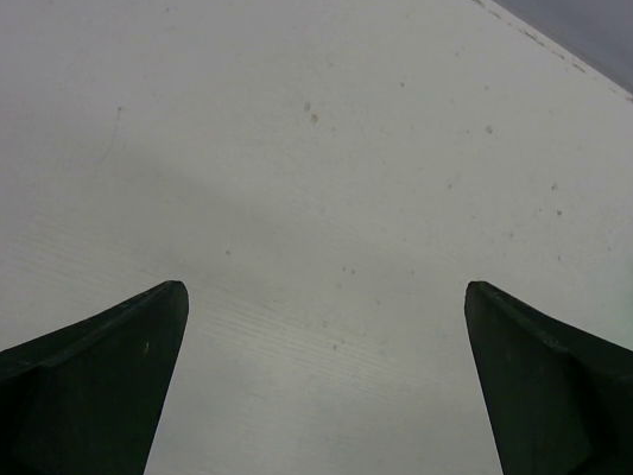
(1) depth from camera for the point at (63, 348)
Roughly is fine.
Solution: 4 inches
(2) How distant is the point at (63, 348) from the point at (18, 150)? Roughly is fine.
Solution: 10 inches
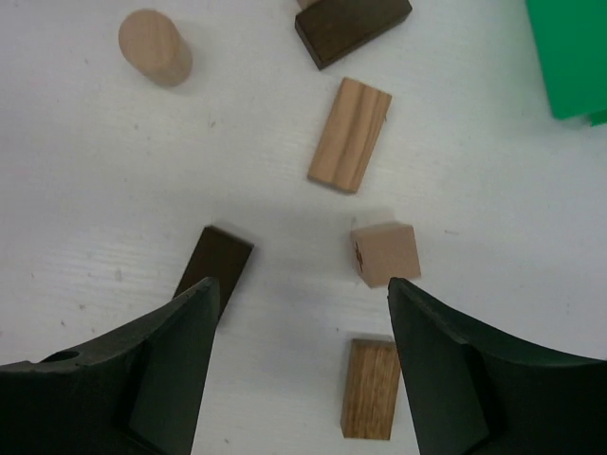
(3) depth from camera for the point at (239, 275)
Roughly is fine.
Solution: 8 inches
(4) How distant is the point at (432, 241) from the point at (101, 191)? Roughly is fine.
Solution: 8 inches
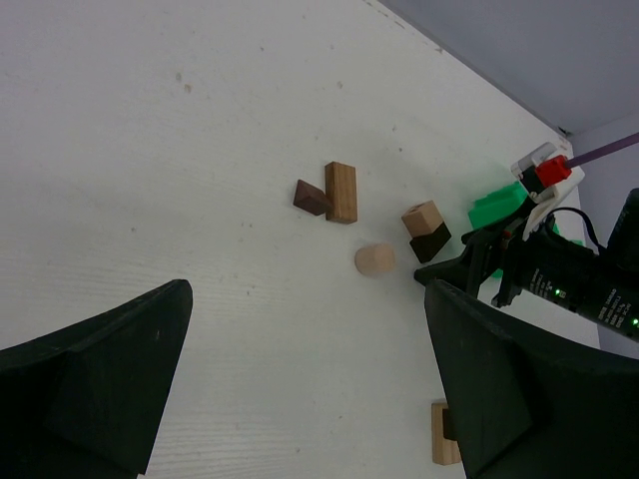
(5) depth from camera for the point at (456, 50)
Roughly is fine.
Solution: 25 inches
(6) How distant is the point at (472, 196) from the point at (456, 50)? Roughly is fine.
Solution: 10 inches
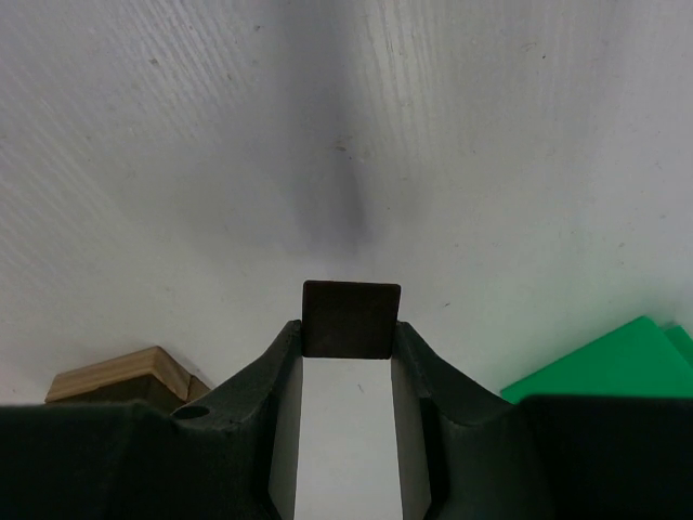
(7) depth from camera for the point at (265, 151)
Roughly is fine.
Solution: 6 inches
(8) How distant is the point at (265, 151) from the point at (413, 323)? Roughly is fine.
Solution: 5 inches
